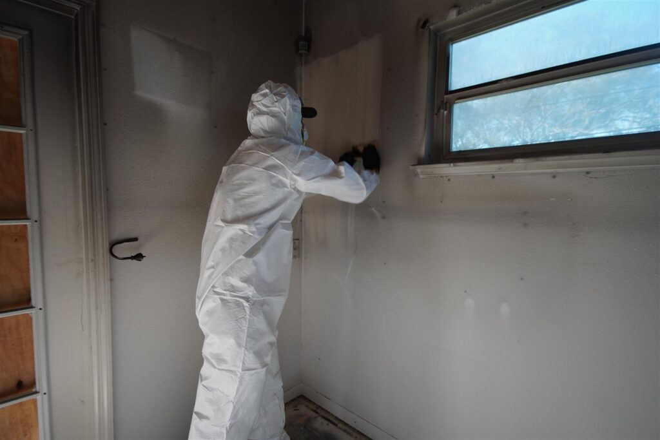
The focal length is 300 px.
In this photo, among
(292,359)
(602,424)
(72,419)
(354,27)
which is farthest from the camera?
(292,359)

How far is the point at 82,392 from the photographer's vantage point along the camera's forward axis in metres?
1.25

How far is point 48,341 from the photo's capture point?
3.86ft

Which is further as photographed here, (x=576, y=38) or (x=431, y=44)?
(x=431, y=44)

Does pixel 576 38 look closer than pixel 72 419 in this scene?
Yes

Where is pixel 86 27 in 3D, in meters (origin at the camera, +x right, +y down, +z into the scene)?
(-0.93, -0.74, 1.15)

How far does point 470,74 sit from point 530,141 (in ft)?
1.32

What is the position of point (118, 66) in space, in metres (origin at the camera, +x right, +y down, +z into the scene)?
(-0.87, -0.64, 1.24)

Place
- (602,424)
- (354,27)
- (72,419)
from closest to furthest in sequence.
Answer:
(602,424) → (72,419) → (354,27)

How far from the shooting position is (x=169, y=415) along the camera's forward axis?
4.85ft

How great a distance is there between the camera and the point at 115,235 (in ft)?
4.20

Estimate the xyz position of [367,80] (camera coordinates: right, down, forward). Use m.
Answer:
(0.19, -0.72, 1.55)

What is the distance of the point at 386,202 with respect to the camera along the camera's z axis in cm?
150

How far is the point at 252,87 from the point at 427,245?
1250 mm

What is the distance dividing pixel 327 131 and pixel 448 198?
2.67 feet

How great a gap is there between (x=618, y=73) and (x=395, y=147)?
2.60 feet

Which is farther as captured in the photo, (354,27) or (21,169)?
(354,27)

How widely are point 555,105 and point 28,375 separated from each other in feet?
7.32

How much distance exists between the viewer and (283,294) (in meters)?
1.33

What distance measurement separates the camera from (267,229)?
1.25m

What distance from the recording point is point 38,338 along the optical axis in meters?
1.16

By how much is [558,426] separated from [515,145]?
3.41 feet

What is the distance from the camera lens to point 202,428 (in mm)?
1199
